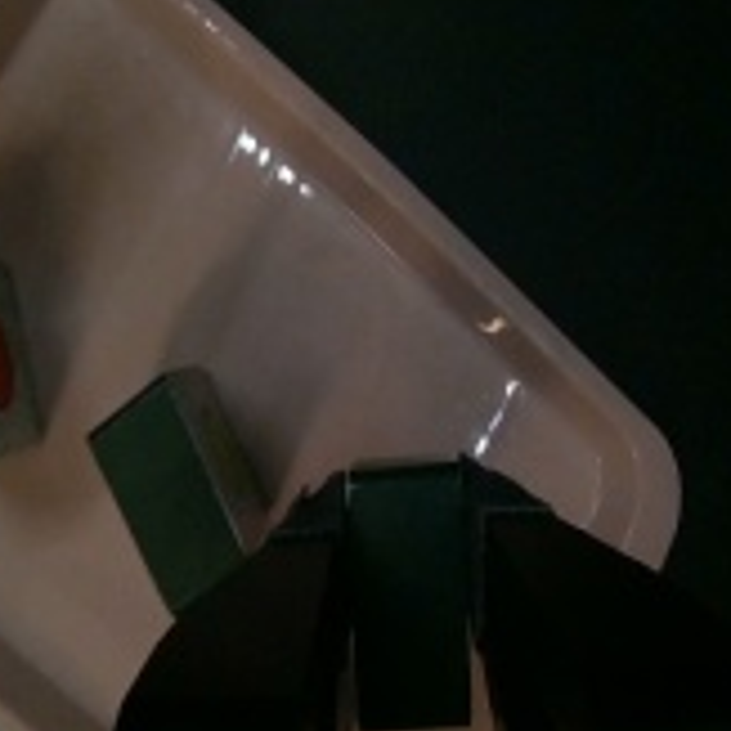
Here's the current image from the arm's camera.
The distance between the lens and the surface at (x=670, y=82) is 19.5 cm.
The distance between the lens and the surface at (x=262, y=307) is 18.8 cm.
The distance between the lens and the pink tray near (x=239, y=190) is 18.7 cm.
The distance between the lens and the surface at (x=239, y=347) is 18.7 cm.
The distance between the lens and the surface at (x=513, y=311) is 18.4 cm.
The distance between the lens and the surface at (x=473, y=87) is 19.1 cm.
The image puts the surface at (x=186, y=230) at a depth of 18.6 cm.
